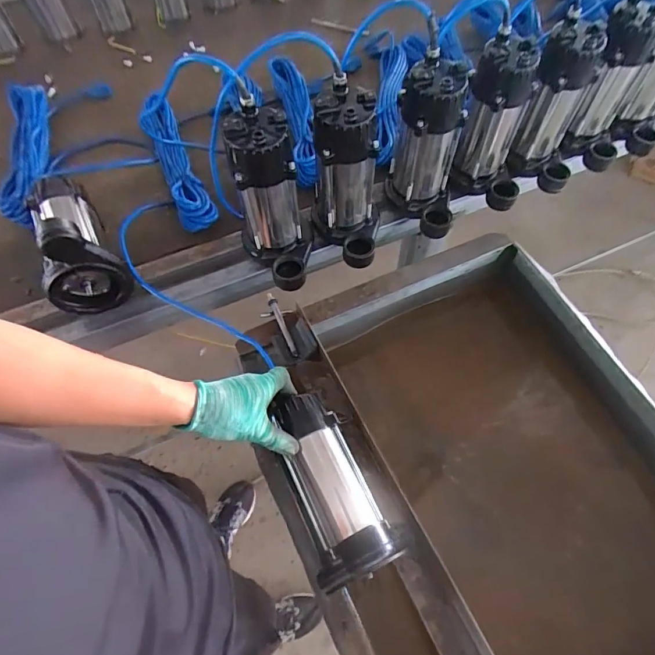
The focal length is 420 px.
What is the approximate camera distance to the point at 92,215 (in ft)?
2.705

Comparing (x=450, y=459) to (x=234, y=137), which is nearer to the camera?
(x=234, y=137)

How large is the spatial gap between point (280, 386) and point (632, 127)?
0.951m

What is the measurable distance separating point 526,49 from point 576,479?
0.719 meters

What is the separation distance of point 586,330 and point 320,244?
498 mm

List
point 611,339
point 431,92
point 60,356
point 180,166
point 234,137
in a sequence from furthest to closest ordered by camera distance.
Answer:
point 611,339
point 180,166
point 431,92
point 234,137
point 60,356

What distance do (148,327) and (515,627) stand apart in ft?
2.669

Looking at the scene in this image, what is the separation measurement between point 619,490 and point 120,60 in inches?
59.80

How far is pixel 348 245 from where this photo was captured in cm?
76.6

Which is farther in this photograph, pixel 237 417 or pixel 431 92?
pixel 431 92

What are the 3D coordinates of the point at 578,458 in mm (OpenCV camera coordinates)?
(463, 244, 725)

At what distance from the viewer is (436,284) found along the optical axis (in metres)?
0.789

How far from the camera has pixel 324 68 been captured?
1104 mm

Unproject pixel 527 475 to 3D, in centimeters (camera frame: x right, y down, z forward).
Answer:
(36.8, 27.4, 72.4)

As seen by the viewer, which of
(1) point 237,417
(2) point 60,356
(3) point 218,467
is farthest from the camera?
(3) point 218,467

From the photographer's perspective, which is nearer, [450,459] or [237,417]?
[237,417]

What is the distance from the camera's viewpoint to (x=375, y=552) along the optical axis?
0.380 m

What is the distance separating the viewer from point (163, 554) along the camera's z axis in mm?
375

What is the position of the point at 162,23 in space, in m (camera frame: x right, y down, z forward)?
(-0.429, -0.790, 1.235)

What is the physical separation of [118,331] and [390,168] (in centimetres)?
58.1

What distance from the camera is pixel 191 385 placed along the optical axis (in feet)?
1.550

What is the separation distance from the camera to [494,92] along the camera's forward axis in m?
0.719

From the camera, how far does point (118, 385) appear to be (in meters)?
0.419
